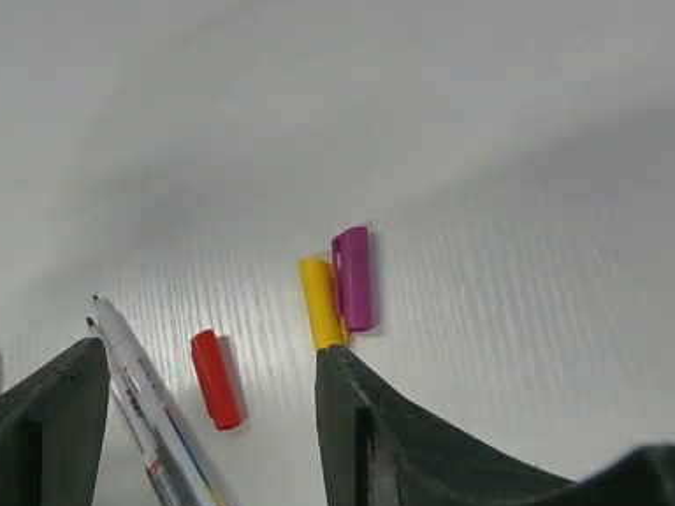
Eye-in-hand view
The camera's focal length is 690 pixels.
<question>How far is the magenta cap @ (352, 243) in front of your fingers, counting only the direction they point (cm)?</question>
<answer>That'd be 10.3 cm.</answer>
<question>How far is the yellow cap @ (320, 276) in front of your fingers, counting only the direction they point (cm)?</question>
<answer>That'd be 9.5 cm.</answer>
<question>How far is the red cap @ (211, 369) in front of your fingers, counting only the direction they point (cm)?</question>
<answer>That'd be 7.1 cm.</answer>
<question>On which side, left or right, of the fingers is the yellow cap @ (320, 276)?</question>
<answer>I'm going with right.</answer>
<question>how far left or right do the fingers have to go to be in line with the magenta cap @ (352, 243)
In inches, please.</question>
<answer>About 1.9 in right, I think.</answer>
